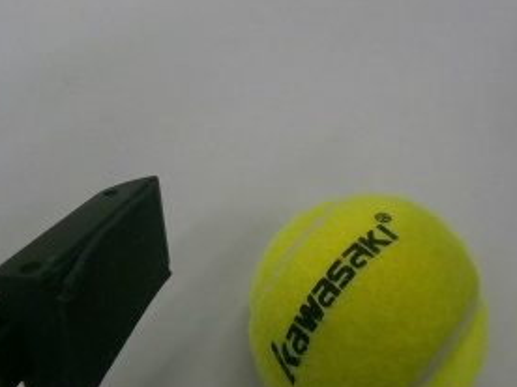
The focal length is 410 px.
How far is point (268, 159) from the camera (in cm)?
17.0
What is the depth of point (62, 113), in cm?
15.6
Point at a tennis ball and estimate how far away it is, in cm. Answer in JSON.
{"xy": [368, 331], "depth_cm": 8.6}
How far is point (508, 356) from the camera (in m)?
0.159
